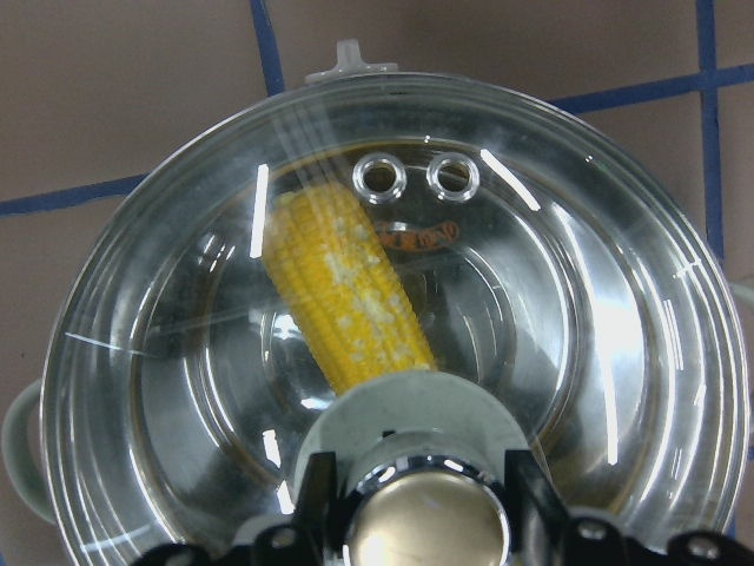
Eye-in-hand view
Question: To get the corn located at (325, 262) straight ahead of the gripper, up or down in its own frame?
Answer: Move the gripper up.

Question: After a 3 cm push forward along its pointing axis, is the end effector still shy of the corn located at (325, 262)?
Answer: yep

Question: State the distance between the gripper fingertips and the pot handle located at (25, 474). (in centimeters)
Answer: It's 15.8 cm.

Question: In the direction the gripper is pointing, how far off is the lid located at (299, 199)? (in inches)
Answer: 2.8 in along the approach axis.

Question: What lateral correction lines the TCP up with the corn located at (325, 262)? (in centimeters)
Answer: Estimate: 3.5 cm to the left.

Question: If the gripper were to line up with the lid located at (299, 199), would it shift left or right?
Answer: Left, no doubt.

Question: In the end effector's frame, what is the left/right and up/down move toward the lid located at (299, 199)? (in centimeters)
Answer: Move the gripper 4.5 cm to the left and 8.7 cm up.

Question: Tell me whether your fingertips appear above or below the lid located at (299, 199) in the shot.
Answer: The fingertips appear below the lid located at (299, 199) in the shot.

